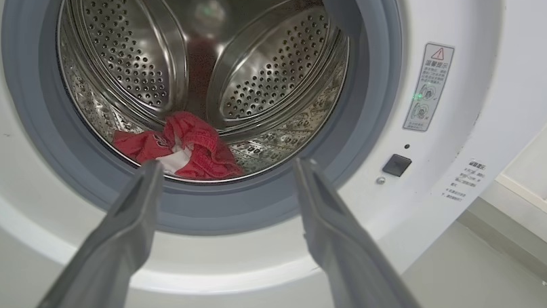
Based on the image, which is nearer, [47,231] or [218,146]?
[47,231]

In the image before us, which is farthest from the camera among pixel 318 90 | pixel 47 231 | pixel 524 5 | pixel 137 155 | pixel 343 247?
pixel 318 90

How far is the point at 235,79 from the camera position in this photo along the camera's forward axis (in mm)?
697

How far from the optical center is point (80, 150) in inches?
12.81

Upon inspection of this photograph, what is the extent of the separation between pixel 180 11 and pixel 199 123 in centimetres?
23.8

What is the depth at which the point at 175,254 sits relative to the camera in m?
0.393

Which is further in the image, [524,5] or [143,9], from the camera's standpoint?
[143,9]

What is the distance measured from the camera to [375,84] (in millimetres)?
309

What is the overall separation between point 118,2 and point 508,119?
2.042 feet

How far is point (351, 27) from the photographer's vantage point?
0.313m

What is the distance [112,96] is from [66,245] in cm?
37.9

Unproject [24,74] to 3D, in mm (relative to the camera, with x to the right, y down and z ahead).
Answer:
(-211, -68, 256)

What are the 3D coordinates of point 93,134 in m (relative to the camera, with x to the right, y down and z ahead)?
(-0.216, -0.023, 0.377)

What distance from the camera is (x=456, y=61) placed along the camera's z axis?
30.8 centimetres

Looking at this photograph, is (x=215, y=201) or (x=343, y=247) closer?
(x=343, y=247)

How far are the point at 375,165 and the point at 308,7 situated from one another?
41.1 centimetres

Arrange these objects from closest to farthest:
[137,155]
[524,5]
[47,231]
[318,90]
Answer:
[524,5] < [47,231] < [137,155] < [318,90]

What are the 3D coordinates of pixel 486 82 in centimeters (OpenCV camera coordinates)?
(18.3, -6.2, 30.4)

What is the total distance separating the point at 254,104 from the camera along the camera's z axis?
73.4 centimetres

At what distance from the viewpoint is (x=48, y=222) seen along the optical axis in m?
0.342

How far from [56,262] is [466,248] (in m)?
1.412

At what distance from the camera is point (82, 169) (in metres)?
0.314

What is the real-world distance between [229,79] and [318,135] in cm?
36.0
